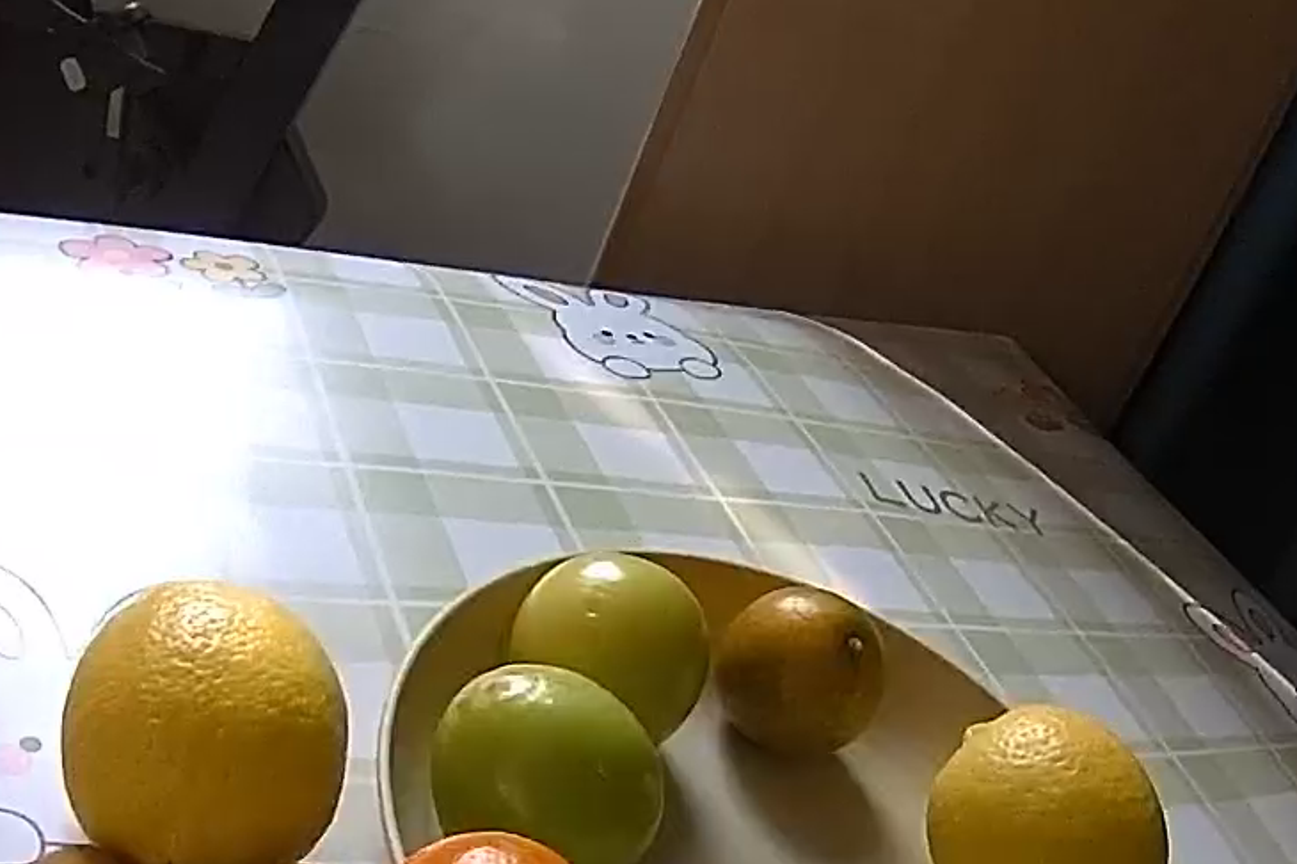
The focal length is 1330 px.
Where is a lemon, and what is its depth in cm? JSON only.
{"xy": [206, 720], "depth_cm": 21.7}
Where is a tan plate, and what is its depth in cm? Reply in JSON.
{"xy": [798, 857], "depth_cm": 30.0}
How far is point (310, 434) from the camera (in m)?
0.387
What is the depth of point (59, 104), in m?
0.993
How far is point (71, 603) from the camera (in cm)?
29.9
